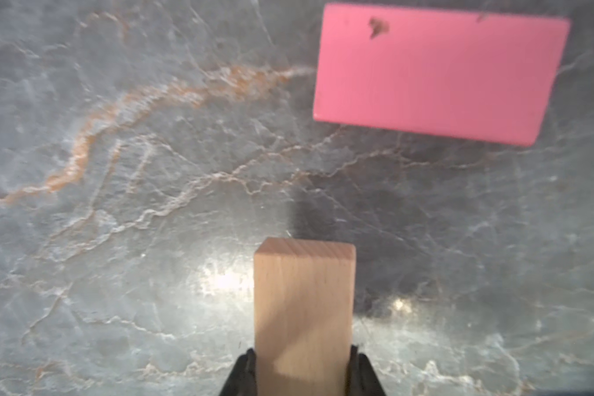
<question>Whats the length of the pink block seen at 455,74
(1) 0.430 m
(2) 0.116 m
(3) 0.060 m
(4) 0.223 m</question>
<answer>3</answer>
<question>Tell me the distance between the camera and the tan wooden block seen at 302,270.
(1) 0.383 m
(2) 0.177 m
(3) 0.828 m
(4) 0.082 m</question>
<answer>4</answer>
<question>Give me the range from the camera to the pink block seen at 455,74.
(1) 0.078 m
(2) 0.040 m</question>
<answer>1</answer>
